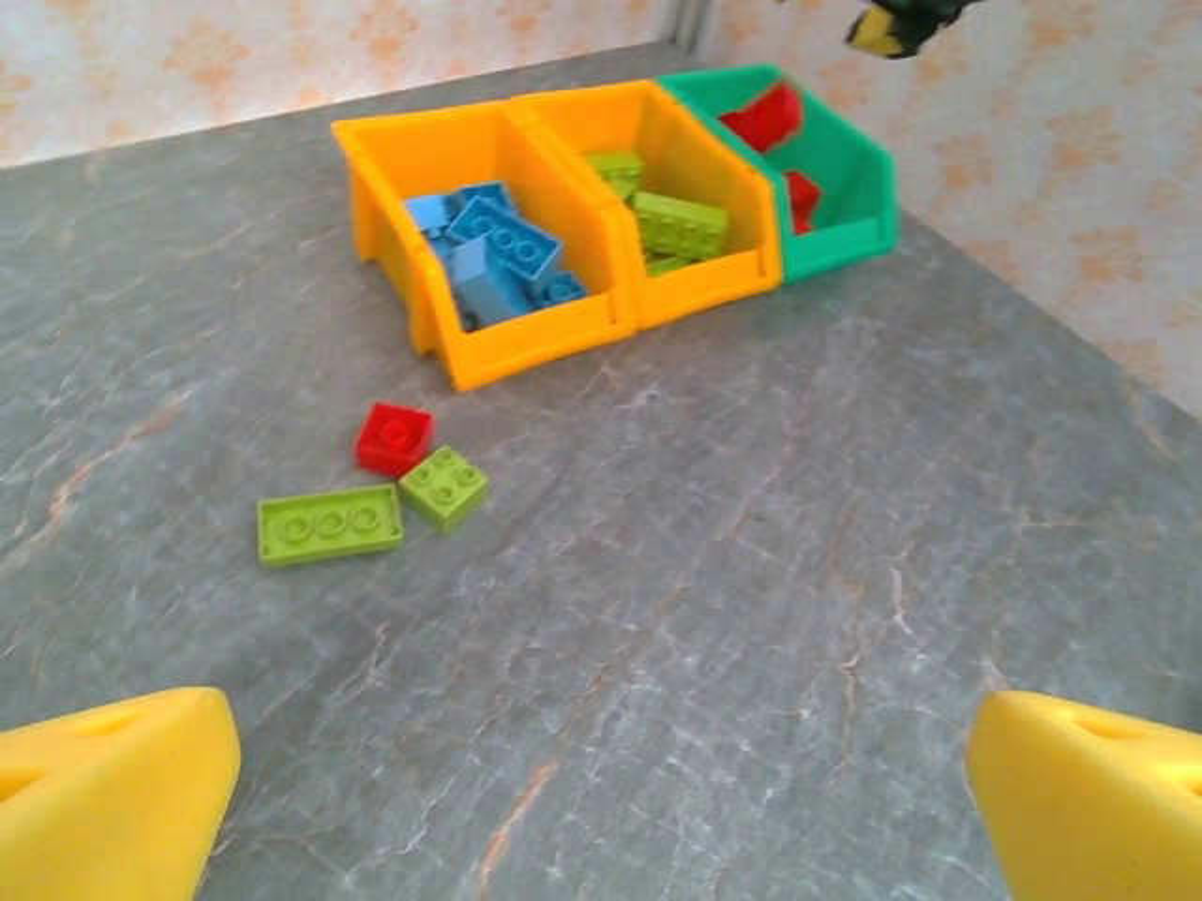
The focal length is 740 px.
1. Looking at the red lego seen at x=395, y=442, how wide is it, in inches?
about 1.4 in
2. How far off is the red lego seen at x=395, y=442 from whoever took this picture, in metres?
about 0.375 m
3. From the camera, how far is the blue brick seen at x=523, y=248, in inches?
about 17.3 in
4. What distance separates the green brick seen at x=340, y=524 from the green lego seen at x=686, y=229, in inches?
about 11.6 in
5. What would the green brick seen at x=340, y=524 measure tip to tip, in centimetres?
about 6.3 cm
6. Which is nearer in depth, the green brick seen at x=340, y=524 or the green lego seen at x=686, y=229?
the green brick
